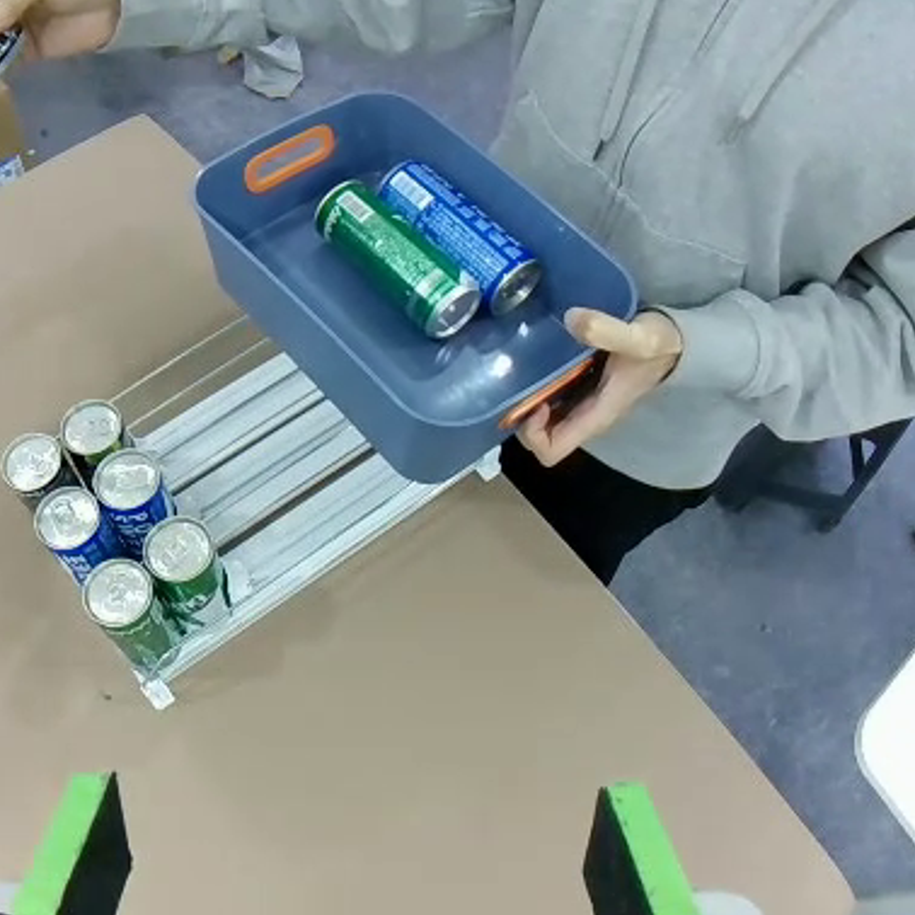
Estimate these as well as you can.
Quick one: depth of the blue can @ [417, 190]? Write numbers in words. -> sixty-one centimetres
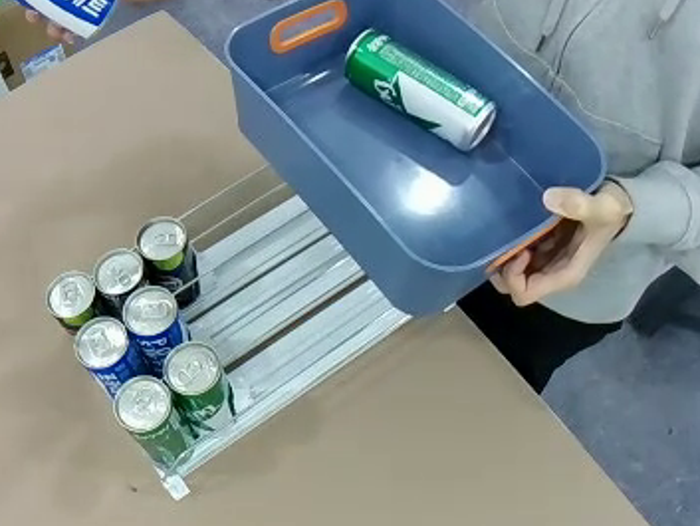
Quick one: depth of the blue can @ [153, 320]? Write numbers in words. -> sixty-four centimetres
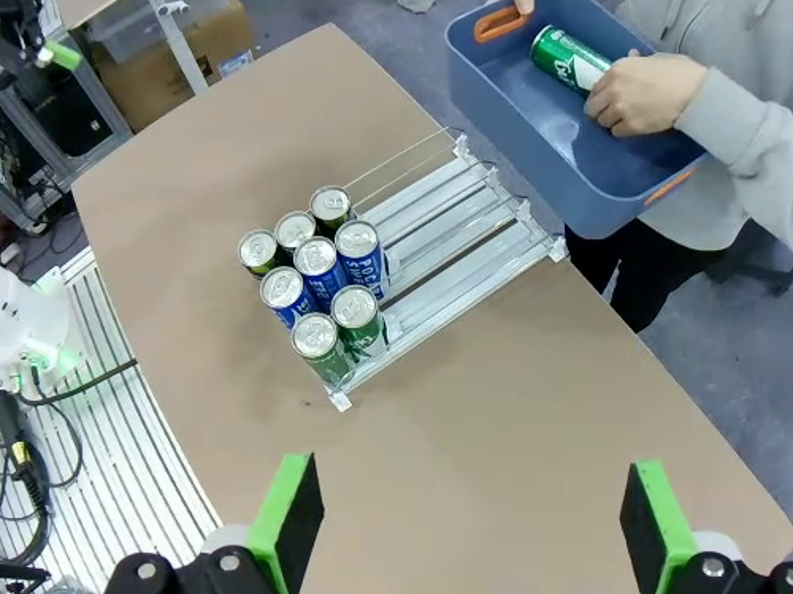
Quick one: depth of the green beverage can @ [316, 341]? Write numbers in words. -> sixty-one centimetres
